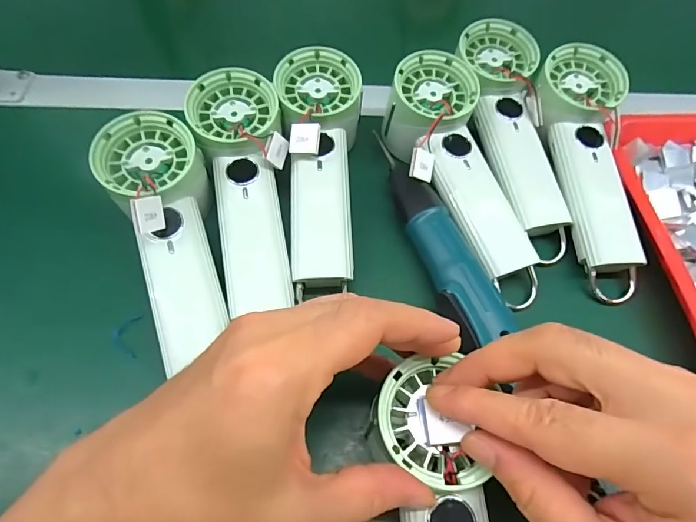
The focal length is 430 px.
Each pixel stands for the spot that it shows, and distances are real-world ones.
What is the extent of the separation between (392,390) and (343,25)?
1.344 metres

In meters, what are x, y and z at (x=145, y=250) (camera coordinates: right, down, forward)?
(-0.124, -0.007, 0.264)

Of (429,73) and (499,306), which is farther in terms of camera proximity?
(429,73)

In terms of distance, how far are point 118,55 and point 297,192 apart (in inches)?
20.74

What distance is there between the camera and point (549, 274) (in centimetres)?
31.1

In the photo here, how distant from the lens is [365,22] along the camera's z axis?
131.9cm

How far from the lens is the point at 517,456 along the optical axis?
0.173 m

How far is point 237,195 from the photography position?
28.6 cm

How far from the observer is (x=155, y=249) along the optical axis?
0.263 m

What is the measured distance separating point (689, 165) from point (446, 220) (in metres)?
0.206

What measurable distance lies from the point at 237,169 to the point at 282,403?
190 millimetres

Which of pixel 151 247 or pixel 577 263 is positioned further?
pixel 577 263

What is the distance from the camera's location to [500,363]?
0.188 meters

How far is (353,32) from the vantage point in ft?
4.341

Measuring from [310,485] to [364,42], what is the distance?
1413 millimetres

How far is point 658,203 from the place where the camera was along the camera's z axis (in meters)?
0.317

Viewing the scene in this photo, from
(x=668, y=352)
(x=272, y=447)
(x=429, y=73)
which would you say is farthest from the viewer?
(x=429, y=73)

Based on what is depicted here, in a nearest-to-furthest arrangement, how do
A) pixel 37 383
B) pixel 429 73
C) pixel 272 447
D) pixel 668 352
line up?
1. pixel 272 447
2. pixel 37 383
3. pixel 668 352
4. pixel 429 73

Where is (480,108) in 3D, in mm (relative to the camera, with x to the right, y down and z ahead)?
(104, -119, 337)

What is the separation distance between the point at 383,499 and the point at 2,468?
0.700ft

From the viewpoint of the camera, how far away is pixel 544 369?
176 millimetres

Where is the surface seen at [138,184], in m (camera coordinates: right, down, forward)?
(-0.135, -0.049, 0.277)
